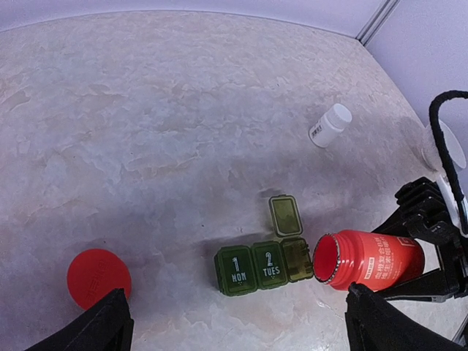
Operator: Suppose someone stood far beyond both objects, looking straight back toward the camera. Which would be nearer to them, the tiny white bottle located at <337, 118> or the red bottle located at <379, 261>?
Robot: the tiny white bottle
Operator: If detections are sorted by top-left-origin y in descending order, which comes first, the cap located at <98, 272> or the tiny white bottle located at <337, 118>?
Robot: the cap
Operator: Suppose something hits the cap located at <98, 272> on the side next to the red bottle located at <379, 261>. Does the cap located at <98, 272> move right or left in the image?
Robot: left
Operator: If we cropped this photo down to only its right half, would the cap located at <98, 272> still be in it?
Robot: no
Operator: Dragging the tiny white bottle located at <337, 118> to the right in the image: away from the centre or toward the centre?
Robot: away from the centre
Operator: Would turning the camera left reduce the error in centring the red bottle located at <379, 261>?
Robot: no
